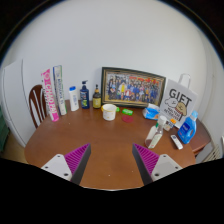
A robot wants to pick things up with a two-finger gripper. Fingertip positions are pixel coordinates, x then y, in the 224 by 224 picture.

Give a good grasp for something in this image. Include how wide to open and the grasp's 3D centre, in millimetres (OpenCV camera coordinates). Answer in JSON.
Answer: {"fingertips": [[155, 120], [165, 126]], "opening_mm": 58, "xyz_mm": [225, 56, 364]}

